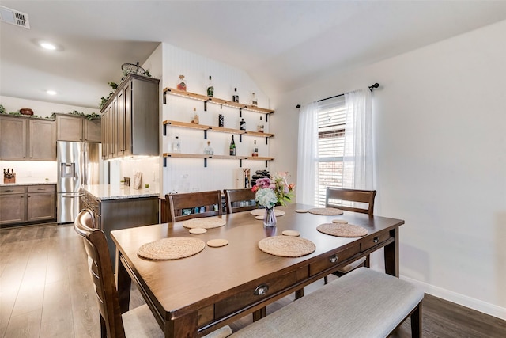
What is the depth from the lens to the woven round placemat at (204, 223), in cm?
165.2
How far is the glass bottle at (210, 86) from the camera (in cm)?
325.6
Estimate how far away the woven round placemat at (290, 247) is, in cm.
118.2
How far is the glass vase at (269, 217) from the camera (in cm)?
159.8
